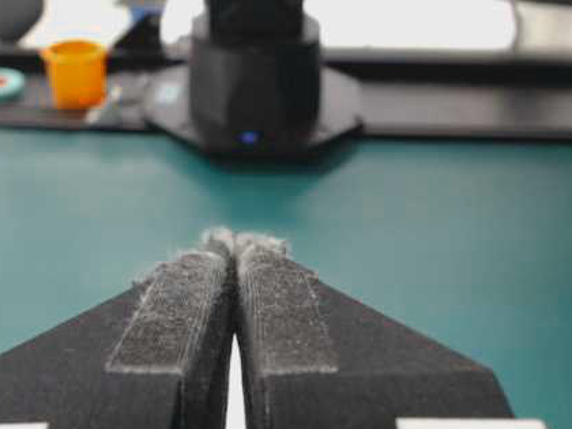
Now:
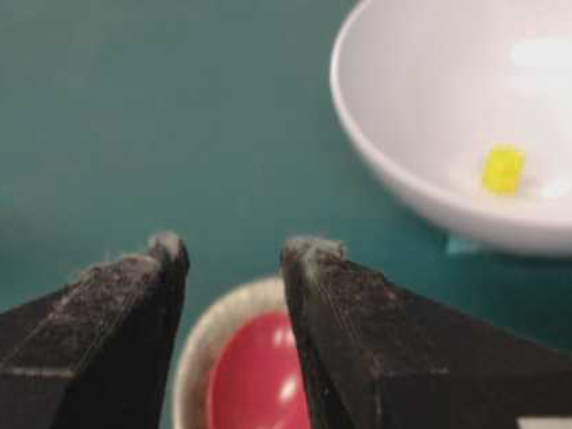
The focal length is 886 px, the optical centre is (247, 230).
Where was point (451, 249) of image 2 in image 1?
out of view
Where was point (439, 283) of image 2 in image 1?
out of view
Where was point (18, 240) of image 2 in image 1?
out of view
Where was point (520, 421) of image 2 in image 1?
on the gripper
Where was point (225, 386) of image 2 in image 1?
out of view
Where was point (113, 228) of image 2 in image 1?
out of view
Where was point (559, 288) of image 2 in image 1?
out of view
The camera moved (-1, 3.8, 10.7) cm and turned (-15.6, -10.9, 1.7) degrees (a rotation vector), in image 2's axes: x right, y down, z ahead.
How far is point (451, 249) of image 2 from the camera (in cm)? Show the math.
Same point in image 1: out of view, so can't triangulate
Depth ≈ 34.6 cm
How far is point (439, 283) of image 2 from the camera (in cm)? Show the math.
Same point in image 1: out of view, so can't triangulate
Depth ≈ 33.6 cm
